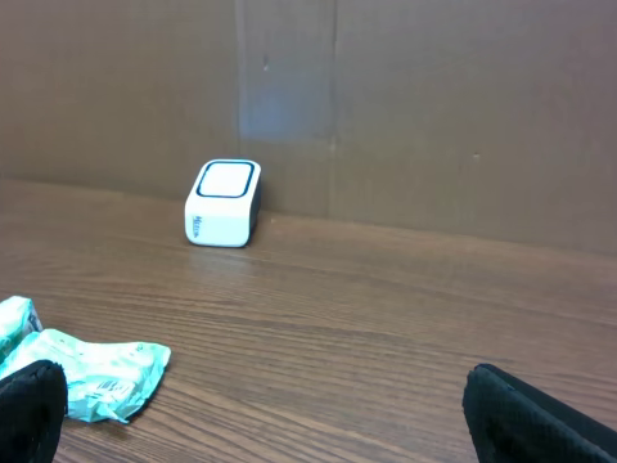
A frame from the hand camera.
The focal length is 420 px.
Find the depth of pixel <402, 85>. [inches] 21.9in
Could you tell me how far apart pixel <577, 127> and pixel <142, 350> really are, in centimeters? 54.1cm
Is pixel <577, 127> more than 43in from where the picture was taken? No
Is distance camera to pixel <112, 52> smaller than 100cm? Yes
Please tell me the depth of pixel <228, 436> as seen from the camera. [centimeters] 29.4cm
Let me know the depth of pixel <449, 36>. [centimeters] 52.1cm
